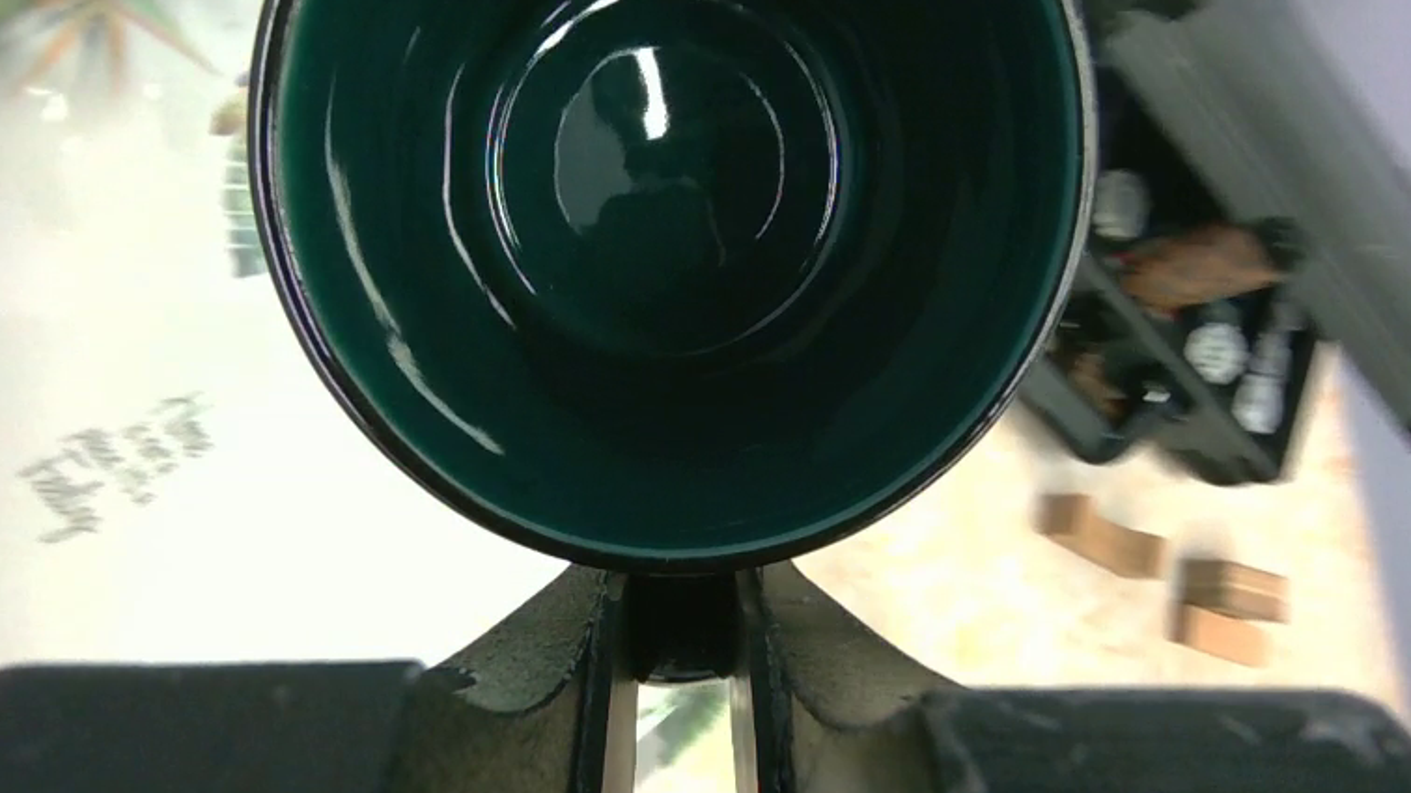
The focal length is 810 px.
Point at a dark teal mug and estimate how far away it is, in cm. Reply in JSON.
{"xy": [674, 208], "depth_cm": 13.5}
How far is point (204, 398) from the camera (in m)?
0.285
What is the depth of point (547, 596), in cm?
10.0
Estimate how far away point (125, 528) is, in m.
0.270
